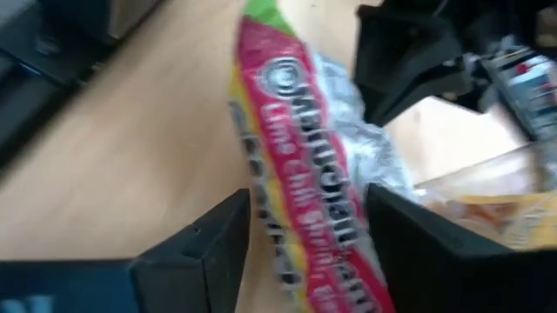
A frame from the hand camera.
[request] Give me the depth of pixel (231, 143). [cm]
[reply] 13.8 centimetres
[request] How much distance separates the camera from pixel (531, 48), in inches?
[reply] 6.2 inches
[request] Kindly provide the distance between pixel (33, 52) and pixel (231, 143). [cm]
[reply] 7.9 centimetres
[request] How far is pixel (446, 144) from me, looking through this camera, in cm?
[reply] 31.3 centimetres
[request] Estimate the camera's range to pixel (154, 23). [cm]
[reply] 13.3 centimetres
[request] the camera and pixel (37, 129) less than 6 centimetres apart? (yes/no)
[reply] No
